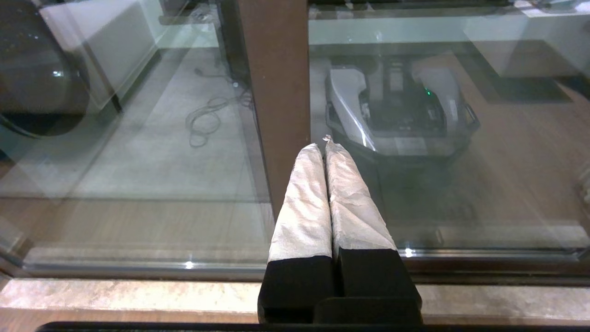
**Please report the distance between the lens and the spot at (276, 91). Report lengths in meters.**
0.200 m

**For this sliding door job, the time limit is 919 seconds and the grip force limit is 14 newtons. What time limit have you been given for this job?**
The time limit is 919 seconds.

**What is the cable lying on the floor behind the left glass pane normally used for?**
Carrying power or signals

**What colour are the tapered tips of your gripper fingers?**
Pinkish white

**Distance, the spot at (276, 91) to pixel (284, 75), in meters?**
0.014 m

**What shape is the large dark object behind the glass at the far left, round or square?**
Round

